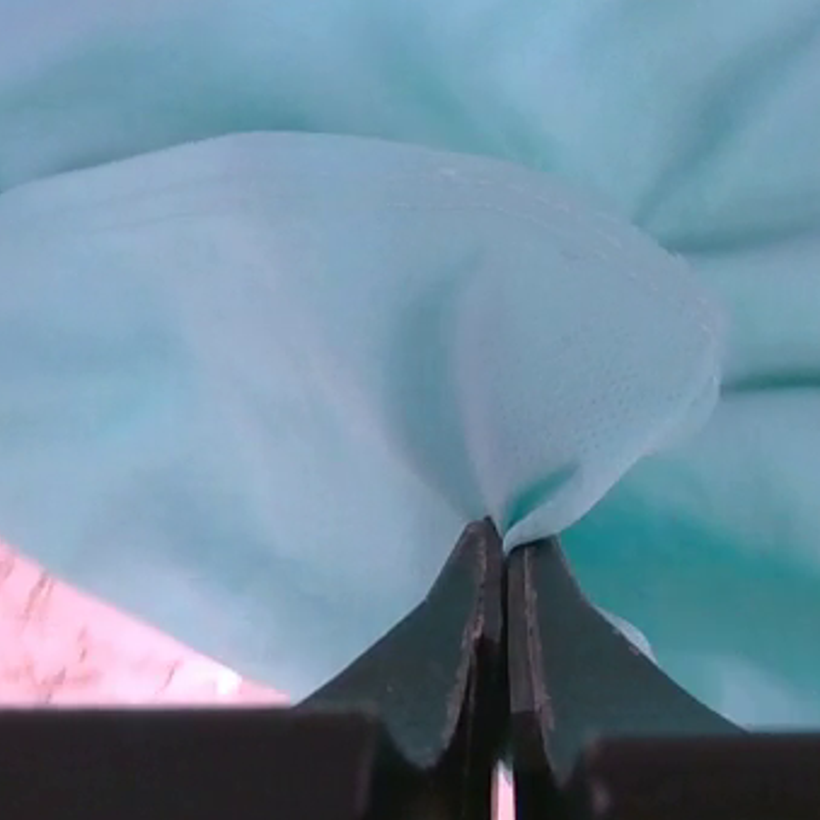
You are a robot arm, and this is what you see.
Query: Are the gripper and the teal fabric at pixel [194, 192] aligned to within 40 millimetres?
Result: no
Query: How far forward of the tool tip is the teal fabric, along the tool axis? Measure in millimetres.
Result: 127 millimetres
